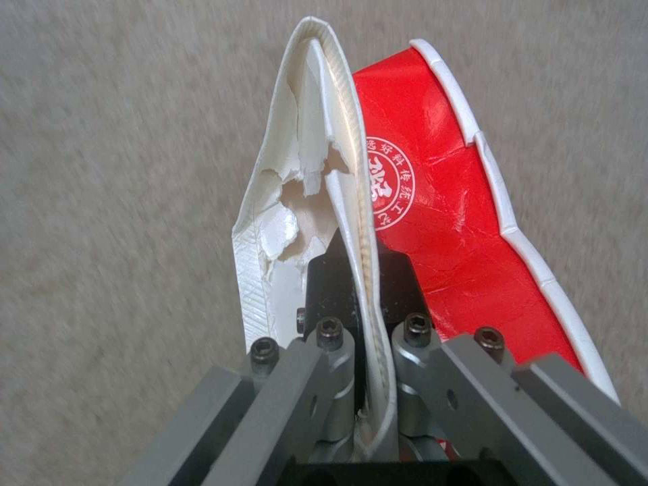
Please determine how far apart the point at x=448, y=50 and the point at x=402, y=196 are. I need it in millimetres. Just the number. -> 178
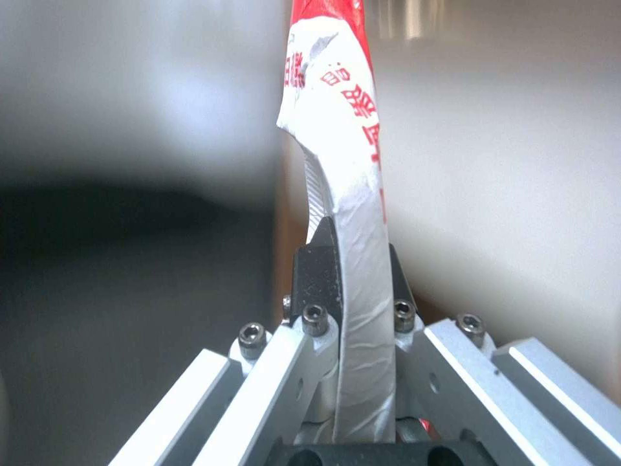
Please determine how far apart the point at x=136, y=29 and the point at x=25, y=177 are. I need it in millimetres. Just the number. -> 158
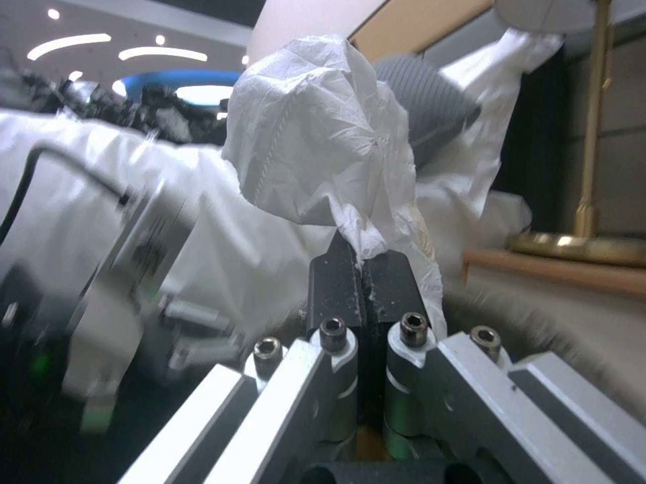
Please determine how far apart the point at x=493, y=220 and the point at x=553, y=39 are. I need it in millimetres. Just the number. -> 313
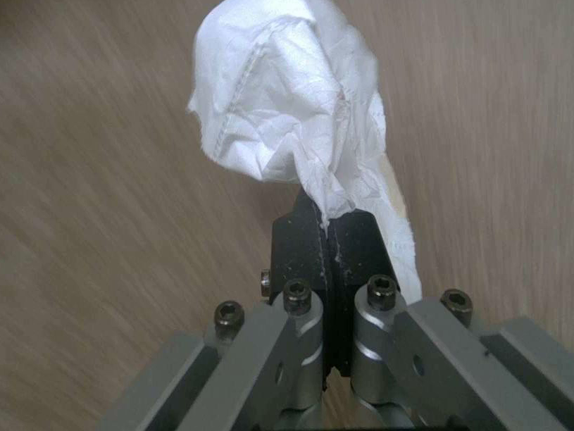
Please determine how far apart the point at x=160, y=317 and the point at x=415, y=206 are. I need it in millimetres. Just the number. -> 172
